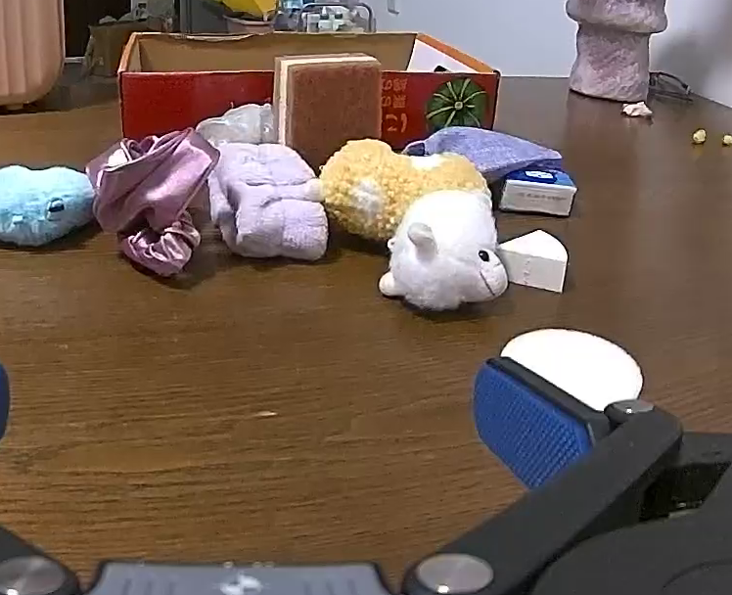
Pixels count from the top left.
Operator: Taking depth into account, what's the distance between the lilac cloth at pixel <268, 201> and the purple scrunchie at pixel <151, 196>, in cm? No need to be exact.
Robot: 7 centimetres.
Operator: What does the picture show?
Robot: A gripper faces a brown wooden table with soft toys, cloth items, a sponge and an open red box on it.
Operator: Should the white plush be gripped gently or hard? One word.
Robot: Gently
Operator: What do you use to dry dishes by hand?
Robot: A dish towel
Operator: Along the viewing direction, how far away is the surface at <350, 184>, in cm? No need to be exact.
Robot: 42 centimetres.
